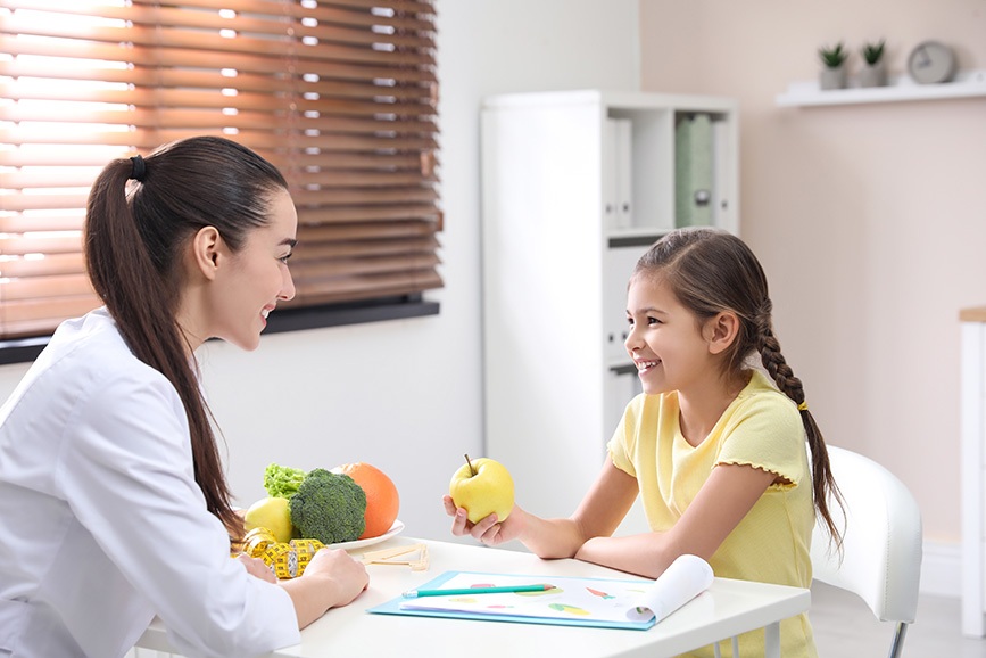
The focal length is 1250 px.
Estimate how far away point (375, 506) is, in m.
1.690
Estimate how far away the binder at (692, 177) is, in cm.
367.2
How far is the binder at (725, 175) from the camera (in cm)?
373.8
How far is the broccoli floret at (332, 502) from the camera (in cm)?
160.8
